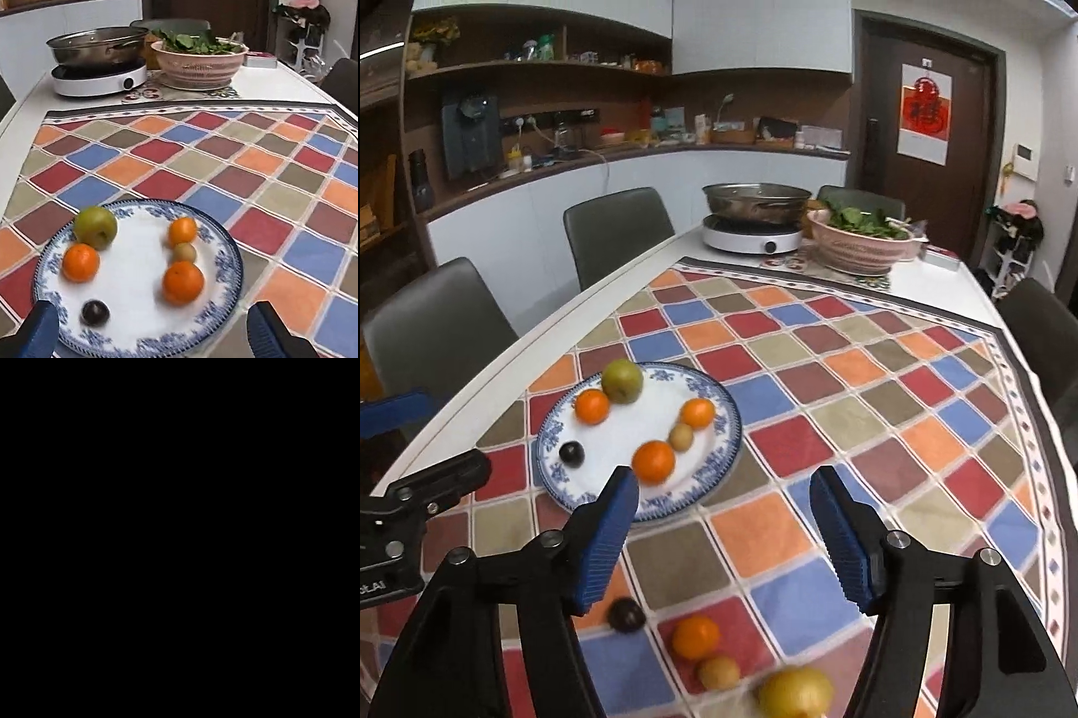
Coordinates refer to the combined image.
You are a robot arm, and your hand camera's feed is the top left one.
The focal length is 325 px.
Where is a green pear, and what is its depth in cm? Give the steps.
Location: (94, 226)
Edges: (74, 218), (116, 234)
Size in the image = √((116 − 74)² + (234 − 218)²) = 45 px
Actual size ≈ 4.8 cm
Depth = focal length × actual size / size in the image = 325 × 4.8 / 45 = 34.7 cm
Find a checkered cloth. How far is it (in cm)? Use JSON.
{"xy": [262, 191], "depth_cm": 43.7}
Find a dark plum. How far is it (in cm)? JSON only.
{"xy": [94, 313], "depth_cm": 27.6}
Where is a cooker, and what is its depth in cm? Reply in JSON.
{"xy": [98, 67], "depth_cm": 69.4}
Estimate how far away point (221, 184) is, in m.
0.450
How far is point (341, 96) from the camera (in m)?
0.753
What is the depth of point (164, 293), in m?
0.297
